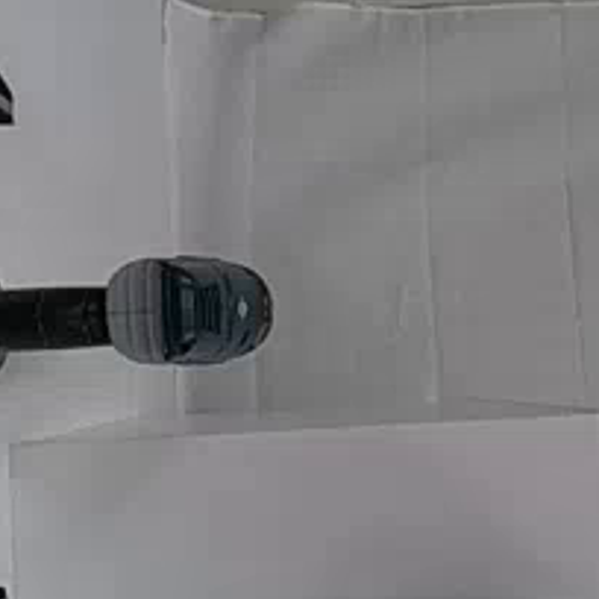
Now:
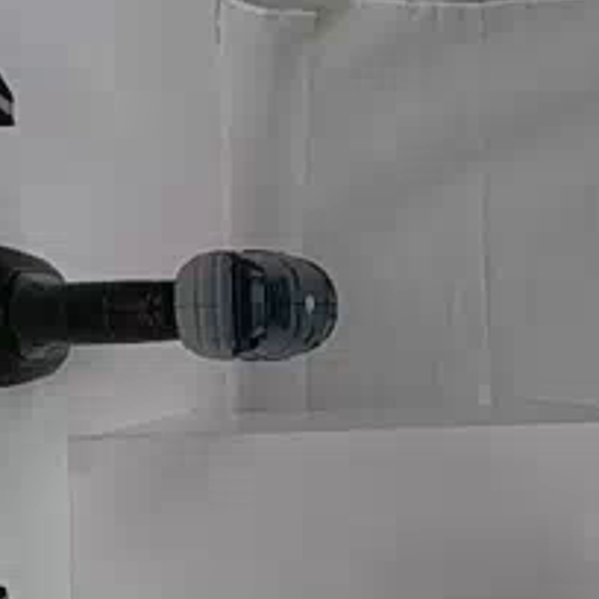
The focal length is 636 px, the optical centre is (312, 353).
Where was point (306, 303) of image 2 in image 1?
[239, 308]
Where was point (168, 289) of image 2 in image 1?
[102, 295]
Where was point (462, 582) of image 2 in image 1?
[401, 576]
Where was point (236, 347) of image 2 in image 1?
[167, 353]
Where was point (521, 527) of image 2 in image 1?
[456, 520]
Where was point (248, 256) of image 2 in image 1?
[178, 264]
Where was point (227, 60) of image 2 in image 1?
[174, 60]
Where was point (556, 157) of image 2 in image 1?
[498, 160]
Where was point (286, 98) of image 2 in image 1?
[233, 99]
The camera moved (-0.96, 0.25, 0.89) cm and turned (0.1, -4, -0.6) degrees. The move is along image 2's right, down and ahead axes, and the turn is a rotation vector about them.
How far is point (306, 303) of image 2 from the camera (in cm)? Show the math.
Match in image 1: (239, 308)
Lens distortion: small
With the camera's turn undone = (239, 308) rotated by (-0.1, 4, 0.6) degrees = (284, 309)
Parallax in x = 284 - 306 = -22 px
Pixels from centre = 284 - 312 = -28 px
Depth = (focal length · move right - pixels from centre · move ahead) / parallax = (636 · (-0.96) - (-28) · 0.89) / (-22) = (-610.56 - (-24.92)) / (-22) = -585.64 / (-22) = 26.6 cm
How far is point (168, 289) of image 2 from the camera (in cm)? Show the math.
Match in image 1: (102, 295)
Lens distortion: small
With the camera's turn undone = (102, 295) rotated by (-0.1, 4, 0.6) degrees = (151, 295)
Parallax in x = 151 - 168 = -17 px
Pixels from centre = 151 - 312 = -161 px
Depth = (focal length · move right - pixels from centre · move ahead) / parallax = (636 · (-0.96) - (-161) · 0.89) / (-17) = (-610.56 - (-143.29)) / (-17) = -467.27 / (-17) = 27.5 cm
